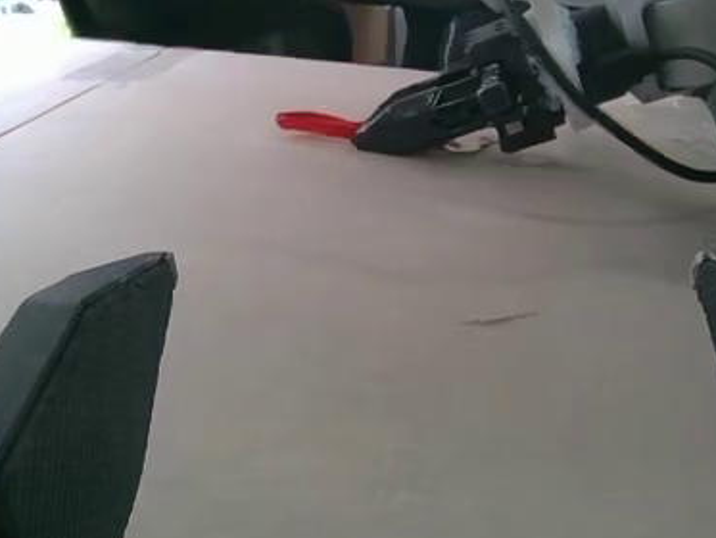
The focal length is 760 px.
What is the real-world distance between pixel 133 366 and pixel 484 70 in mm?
349

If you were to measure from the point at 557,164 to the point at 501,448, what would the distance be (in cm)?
23.0

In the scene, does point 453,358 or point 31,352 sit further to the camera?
point 453,358

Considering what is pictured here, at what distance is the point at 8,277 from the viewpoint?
12.69 inches

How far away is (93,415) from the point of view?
74 mm

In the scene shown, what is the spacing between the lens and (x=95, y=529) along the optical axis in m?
0.074

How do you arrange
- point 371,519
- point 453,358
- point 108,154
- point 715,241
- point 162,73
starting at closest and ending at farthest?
point 371,519 → point 453,358 → point 715,241 → point 108,154 → point 162,73

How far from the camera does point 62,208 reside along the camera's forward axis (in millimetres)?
383

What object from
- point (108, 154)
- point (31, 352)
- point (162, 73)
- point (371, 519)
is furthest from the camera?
point (162, 73)

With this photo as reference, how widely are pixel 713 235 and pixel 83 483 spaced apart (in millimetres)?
329

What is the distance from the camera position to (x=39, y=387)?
0.066 metres

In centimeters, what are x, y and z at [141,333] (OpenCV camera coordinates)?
(-2.5, 0.7, 8.7)

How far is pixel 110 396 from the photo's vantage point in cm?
7.8

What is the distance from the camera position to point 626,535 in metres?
0.207

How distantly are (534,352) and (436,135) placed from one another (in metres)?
0.177

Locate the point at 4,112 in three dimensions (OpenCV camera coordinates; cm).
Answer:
(-24.7, -11.0, 52.3)

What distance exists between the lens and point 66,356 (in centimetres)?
7.0

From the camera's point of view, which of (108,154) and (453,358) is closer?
(453,358)

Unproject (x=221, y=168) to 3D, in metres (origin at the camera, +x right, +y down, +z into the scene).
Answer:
(-0.077, -0.057, 0.426)

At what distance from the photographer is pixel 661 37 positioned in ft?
1.210

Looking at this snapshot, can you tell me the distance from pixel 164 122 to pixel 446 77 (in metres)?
0.200

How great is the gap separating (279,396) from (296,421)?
0.014 m

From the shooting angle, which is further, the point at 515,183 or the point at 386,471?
the point at 515,183
